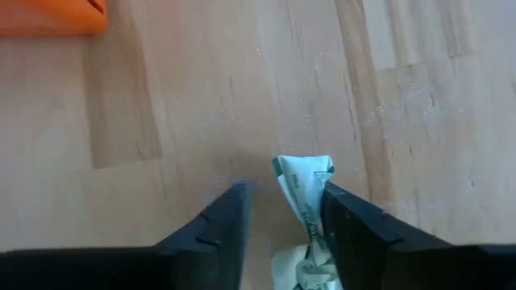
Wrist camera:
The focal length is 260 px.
In this camera frame, the fingers aim at the pale green-and-white packet once they move down.
My fingers reach the orange bin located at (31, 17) once I move 3.4 inches left, 2.6 inches up and 0.0 inches forward.
Measured sideways from the fingers, the position of the pale green-and-white packet is 0.2 inches right.
